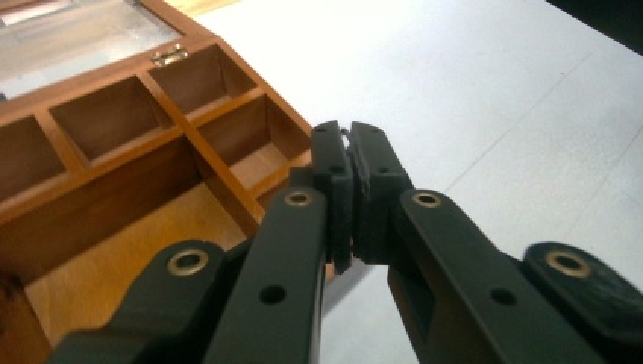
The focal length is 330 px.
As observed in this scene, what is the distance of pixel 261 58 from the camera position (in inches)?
12.75

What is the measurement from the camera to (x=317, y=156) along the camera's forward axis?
0.315ft

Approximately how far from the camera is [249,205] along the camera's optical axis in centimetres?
18.6

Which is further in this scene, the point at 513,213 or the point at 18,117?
the point at 513,213

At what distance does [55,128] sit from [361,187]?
0.661ft

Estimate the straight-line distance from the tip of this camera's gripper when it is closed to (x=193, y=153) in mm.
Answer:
142

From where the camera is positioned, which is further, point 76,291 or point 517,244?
point 517,244

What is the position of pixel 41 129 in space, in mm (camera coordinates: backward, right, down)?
(-204, -175, -33)

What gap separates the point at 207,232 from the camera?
0.737ft

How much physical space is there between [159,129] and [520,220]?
302mm

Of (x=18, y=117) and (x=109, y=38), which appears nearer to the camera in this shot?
(x=18, y=117)

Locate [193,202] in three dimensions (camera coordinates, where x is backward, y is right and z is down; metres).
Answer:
(-0.234, -0.092, 0.014)

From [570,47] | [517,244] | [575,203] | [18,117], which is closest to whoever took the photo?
[18,117]

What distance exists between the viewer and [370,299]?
0.220 m

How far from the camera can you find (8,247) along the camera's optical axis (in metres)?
0.172

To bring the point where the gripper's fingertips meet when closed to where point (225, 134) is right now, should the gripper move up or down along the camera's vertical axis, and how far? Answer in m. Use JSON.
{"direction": "up", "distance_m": 0.029}

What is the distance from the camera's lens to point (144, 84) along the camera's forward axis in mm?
220

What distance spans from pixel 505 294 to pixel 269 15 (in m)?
0.376

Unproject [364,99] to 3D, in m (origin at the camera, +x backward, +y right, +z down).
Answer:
(-0.315, 0.041, -0.079)

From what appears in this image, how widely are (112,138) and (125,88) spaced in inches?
1.65

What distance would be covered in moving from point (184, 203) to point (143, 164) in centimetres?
4.5

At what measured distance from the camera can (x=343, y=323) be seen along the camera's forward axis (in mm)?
209

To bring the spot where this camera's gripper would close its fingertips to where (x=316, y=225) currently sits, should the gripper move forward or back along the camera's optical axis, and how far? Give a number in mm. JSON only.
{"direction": "back", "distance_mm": 36}

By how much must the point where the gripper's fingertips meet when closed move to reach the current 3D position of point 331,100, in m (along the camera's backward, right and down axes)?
(-0.200, 0.004, -0.071)

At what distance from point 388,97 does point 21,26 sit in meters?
0.345

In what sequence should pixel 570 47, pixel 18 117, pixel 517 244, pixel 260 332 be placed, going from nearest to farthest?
pixel 260 332, pixel 18 117, pixel 517 244, pixel 570 47

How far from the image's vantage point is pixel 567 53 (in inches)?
15.94
